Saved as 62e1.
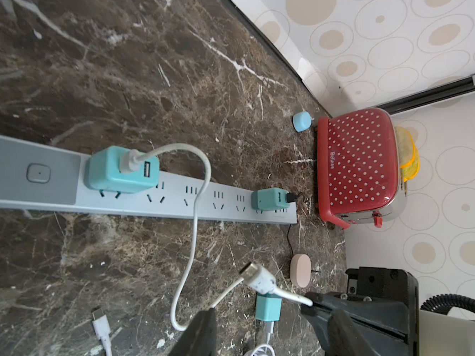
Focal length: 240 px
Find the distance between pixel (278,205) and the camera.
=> Looks like 34 centimetres.
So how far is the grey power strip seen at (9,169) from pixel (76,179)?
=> roughly 4 centimetres
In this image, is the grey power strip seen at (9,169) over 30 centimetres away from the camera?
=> no
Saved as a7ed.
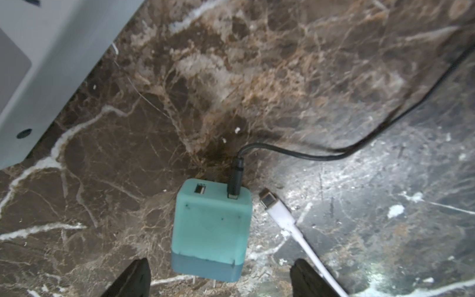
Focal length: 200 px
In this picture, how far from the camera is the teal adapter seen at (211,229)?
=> 10 centimetres.
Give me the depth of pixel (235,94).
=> 11 centimetres, roughly.
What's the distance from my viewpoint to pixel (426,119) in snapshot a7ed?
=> I'd say 11 centimetres.
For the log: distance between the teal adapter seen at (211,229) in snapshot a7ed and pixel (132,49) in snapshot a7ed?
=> Around 10 centimetres.
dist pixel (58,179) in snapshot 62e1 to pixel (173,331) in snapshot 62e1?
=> Close to 19 centimetres.
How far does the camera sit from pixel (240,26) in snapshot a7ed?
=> I'd estimate 10 centimetres.
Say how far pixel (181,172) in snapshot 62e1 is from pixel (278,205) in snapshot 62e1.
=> My estimate is 14 centimetres.
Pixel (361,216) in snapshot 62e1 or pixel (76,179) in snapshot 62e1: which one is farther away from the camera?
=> The more distant is pixel (361,216) in snapshot 62e1.
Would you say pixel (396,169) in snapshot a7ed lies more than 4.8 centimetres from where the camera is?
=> yes
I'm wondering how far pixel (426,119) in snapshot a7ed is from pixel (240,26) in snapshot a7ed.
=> My estimate is 11 centimetres.
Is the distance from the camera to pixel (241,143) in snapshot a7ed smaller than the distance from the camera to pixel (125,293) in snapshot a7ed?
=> no
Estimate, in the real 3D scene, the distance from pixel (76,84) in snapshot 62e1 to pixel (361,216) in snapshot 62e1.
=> Close to 58 centimetres.
